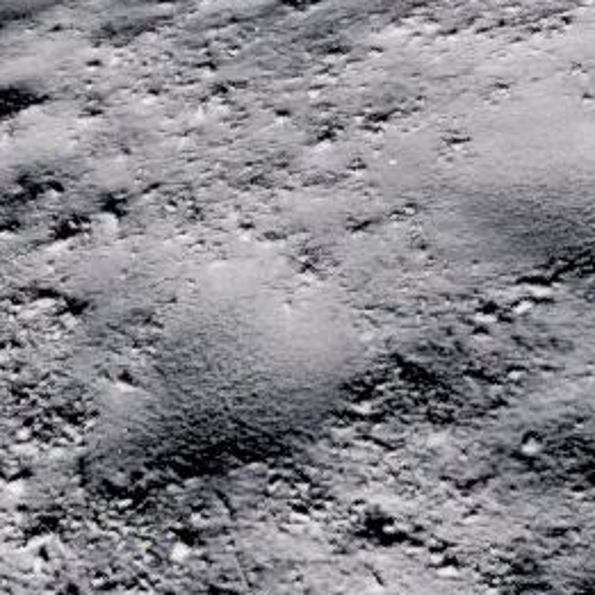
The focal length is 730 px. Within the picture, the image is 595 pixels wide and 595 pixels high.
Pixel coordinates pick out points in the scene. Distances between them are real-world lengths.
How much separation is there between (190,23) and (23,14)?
1.54m

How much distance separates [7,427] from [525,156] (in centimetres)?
229

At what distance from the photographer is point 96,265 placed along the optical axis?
3.33 m

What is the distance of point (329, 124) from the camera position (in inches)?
135

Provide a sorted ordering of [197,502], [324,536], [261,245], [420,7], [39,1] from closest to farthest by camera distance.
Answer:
[324,536]
[197,502]
[261,245]
[420,7]
[39,1]

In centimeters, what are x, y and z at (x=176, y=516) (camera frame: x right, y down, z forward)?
(-38, 69, 247)

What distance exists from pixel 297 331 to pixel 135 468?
0.73m

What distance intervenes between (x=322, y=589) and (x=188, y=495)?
1.86 feet

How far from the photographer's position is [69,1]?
16.8ft

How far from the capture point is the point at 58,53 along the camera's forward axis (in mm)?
4673

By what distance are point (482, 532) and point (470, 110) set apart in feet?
6.05

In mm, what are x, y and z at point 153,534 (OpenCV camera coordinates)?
(-447, 742, 2454)

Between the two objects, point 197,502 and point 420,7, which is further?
point 420,7

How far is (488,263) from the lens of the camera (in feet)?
8.73

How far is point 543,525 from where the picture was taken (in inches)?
81.7

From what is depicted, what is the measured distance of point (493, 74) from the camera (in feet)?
10.6

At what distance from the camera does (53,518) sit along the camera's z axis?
261cm

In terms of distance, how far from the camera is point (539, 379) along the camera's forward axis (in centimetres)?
233

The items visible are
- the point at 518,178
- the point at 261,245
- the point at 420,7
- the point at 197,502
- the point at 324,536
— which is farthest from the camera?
the point at 420,7

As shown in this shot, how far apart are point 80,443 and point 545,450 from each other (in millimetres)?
1626

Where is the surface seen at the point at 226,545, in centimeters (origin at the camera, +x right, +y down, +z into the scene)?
(-21, 75, 235)

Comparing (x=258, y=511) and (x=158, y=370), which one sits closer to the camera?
(x=258, y=511)

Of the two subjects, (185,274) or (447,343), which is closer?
(447,343)
